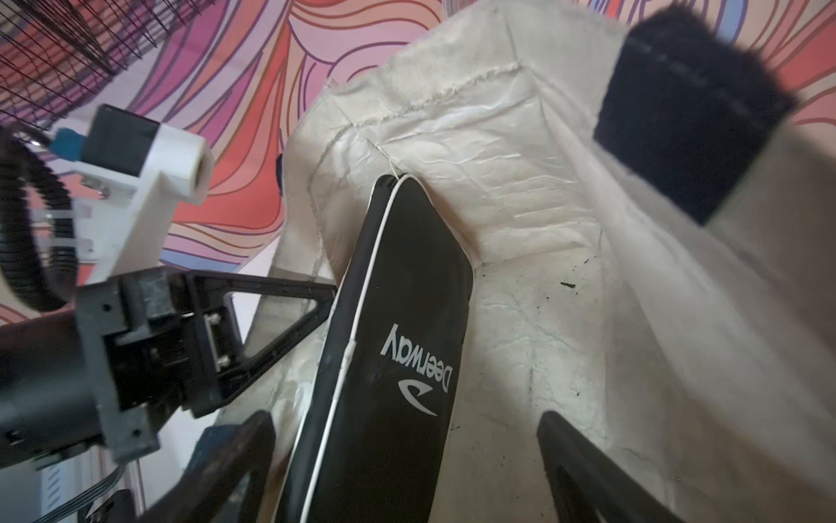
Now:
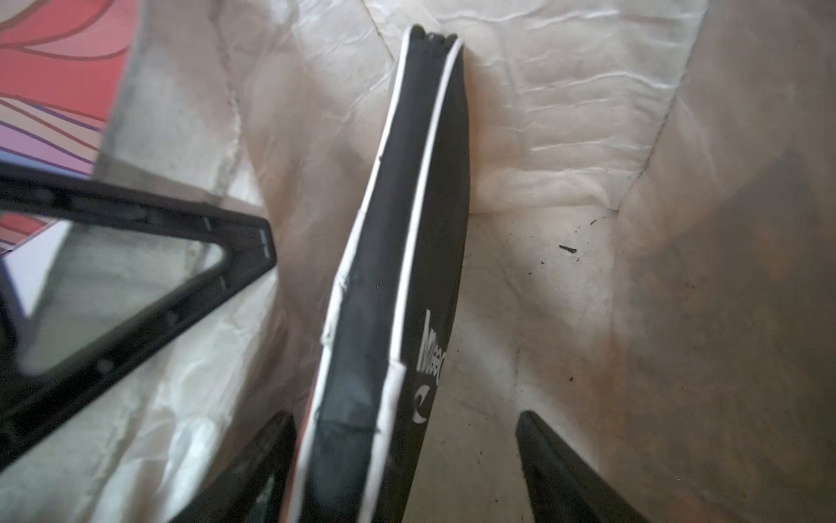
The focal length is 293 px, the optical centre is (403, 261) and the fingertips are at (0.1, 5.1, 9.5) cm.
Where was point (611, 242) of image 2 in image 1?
[601, 277]
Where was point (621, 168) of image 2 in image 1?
[586, 221]
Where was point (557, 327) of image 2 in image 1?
[563, 350]
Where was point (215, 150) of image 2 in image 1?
[312, 257]
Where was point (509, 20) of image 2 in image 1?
[463, 162]
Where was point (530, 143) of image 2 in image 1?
[511, 213]
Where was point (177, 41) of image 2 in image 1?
[297, 215]
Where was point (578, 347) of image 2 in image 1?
[581, 365]
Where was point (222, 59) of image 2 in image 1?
[313, 210]
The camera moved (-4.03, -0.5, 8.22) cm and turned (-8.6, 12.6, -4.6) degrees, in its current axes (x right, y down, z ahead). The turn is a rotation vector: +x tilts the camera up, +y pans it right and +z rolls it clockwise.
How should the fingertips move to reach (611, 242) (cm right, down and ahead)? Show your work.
Match in image 1: (601, 277)
Lens distortion: small
With the camera's turn undone = (601, 277) rotated by (8.6, -12.6, 4.6) degrees = (518, 245)
Parallax in x = 518 - 611 = -93 px
Pixels from centre = 518 - 403 = 115 px
Depth = (focal length * move right - pixels from centre * move ahead) / parallax = (293 * (-4.03) - 115 * 8.22) / (-93) = (-1180.79 - 945.3) / (-93) = -2126.09 / (-93) = 22.9 cm
Right of the camera ≈ 16.3 cm
Down from the camera ≈ -1.3 cm
From the fingertips = (right, down, depth) - fingertips = (16.3, -1.3, 22.9) - (0.1, 5.1, 9.5) = (16.2, -6.4, 13.4) cm
Between the fingers? no
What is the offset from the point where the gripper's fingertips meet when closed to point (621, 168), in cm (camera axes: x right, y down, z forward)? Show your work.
Match in image 1: (586, 221)
Lens distortion: small
With the camera's turn undone = (586, 221) rotated by (8.6, -12.6, 4.6) degrees = (514, 193)
Parallax in x = 514 - 621 = -107 px
Pixels from centre = 514 - 403 = 111 px
Depth = (focal length * move right - pixels from centre * move ahead) / parallax = (293 * (-4.03) - 111 * 8.22) / (-107) = (-1180.79 - 912.42) / (-107) = -2093.21 / (-107) = 19.6 cm
Right of the camera ≈ 14.6 cm
Down from the camera ≈ -5.8 cm
From the fingertips = (right, down, depth) - fingertips = (14.6, -5.8, 19.6) - (0.1, 5.1, 9.5) = (14.5, -10.9, 10.1) cm
Between the fingers? no
